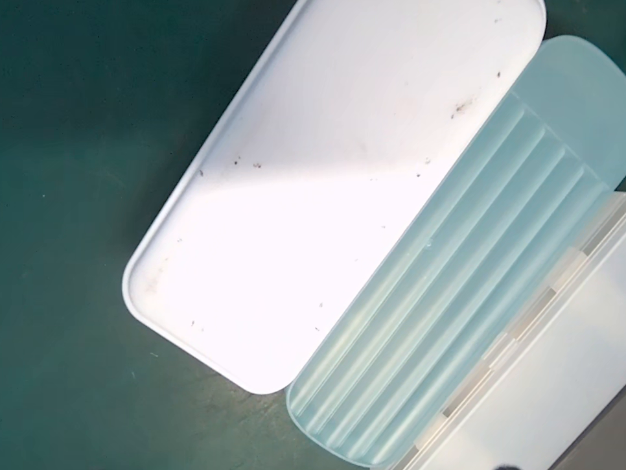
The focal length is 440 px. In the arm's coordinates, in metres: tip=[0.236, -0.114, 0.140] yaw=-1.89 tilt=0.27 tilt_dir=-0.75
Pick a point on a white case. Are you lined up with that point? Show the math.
White case: at (330, 129)
Going straight down, the gripper lands at: (281, 284)
Gap right in the image: about 0.021 m
Gap up in the image: about 0.062 m
Image right, in the arm's axes = (cos(yaw), sin(yaw)) = (cos(-1.89), sin(-1.89)) = (-0.314, -0.949)
Image up, in the arm's axes = (-sin(yaw), cos(yaw)) = (0.949, -0.314)
Move = gap right * image right + gap up * image up = 0.021 * (-0.314, -0.949) + 0.062 * (0.949, -0.314) = (0.052, -0.039) m
Goal = tip + move = (0.236, -0.114) + (0.052, -0.039) = (0.288, -0.153) m
Length of the move = sqrt(0.052^2 + (-0.039)^2) = 0.065 m
Lined up (within 0.02 m)? 0.065 >= 0.02, so no
